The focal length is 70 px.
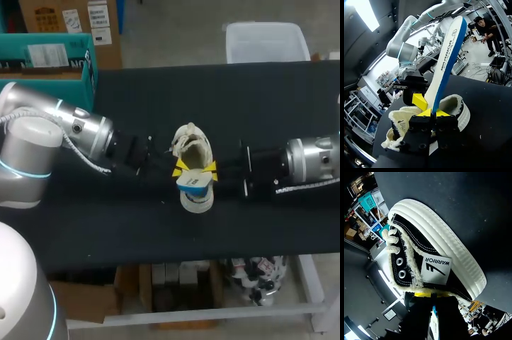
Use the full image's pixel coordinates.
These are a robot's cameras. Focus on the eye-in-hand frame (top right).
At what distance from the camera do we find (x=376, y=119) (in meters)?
2.534

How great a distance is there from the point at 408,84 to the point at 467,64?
2018 mm

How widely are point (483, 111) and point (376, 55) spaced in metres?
5.077

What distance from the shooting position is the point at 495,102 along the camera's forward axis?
0.108 metres

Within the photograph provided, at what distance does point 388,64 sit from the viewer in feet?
14.010

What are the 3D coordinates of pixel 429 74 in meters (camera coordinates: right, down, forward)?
(0.009, -0.071, 0.564)

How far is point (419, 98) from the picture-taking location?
148mm

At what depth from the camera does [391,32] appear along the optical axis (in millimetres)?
3247

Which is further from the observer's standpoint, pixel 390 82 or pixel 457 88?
pixel 390 82

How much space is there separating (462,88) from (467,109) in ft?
0.314

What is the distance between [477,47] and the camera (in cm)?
220.4

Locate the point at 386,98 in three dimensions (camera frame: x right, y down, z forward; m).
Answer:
(-1.822, 0.622, 2.837)

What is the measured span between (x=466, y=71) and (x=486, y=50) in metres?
1.181

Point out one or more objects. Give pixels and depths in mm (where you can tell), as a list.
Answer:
- shoe [456,108]
- fleecy collar [451,101]: 158 mm

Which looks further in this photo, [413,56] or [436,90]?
[413,56]

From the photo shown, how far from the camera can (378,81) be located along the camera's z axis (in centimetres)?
426.7

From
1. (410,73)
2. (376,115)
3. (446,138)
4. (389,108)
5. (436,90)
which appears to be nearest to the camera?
(446,138)

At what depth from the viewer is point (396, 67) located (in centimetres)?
449.3
